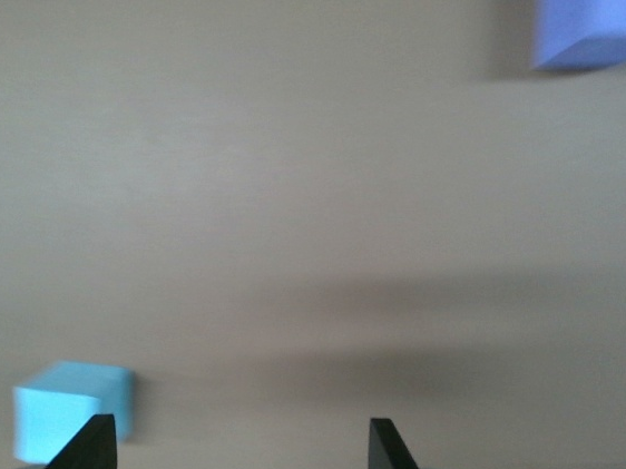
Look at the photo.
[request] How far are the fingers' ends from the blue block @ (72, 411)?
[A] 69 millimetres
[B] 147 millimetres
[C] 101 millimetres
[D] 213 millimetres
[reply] D
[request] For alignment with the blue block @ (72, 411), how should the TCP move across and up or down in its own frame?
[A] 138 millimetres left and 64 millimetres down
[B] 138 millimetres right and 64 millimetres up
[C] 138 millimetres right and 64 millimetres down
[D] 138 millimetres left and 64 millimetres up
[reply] A
